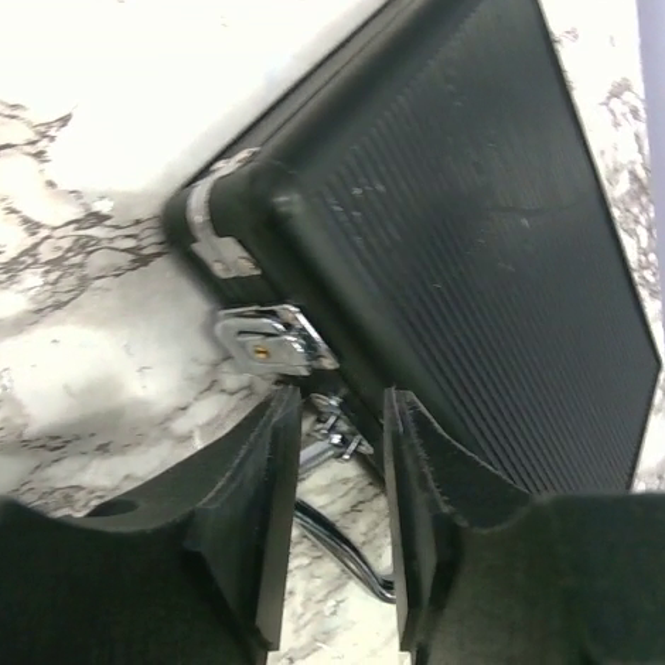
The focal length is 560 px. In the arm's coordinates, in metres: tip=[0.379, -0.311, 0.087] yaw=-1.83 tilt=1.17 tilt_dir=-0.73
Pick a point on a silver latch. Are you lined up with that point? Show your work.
Silver latch: at (270, 340)
Spot straight below the gripper: (200, 397)
Gap right in the image ≈ 0.002 m
Gap up in the image ≈ 0.019 m
Image right, in the arm's axes = (cos(yaw), sin(yaw)) = (cos(-1.83), sin(-1.83)) = (-0.256, -0.967)
Image up, in the arm's axes = (-sin(yaw), cos(yaw)) = (0.967, -0.256)
Move = gap right · image right + gap up · image up = 0.002 · (-0.256, -0.967) + 0.019 · (0.967, -0.256) = (0.018, -0.007) m
Goal = tip + move = (0.379, -0.311) + (0.018, -0.007) = (0.397, -0.318) m
Length of the move = √(0.018² + (-0.007)²) = 0.019 m
Lined up (within 0.02 m)? 0.019 < 0.02, so yes
